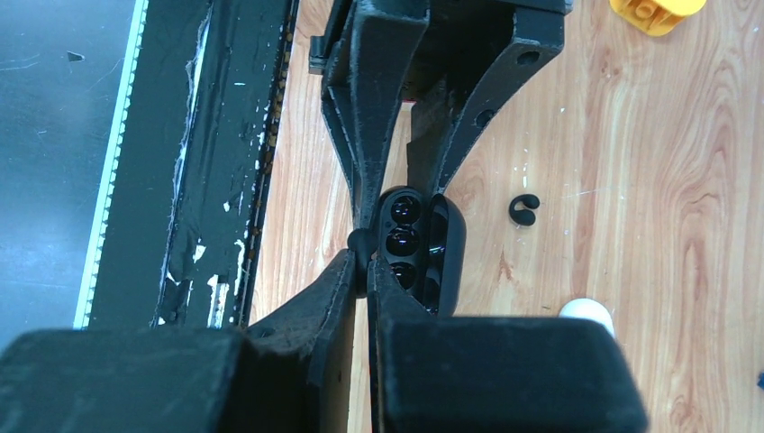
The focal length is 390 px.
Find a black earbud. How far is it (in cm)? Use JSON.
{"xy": [523, 216], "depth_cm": 31.5}
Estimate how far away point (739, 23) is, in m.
0.332
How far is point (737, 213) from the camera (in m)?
0.322
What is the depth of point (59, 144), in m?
0.322
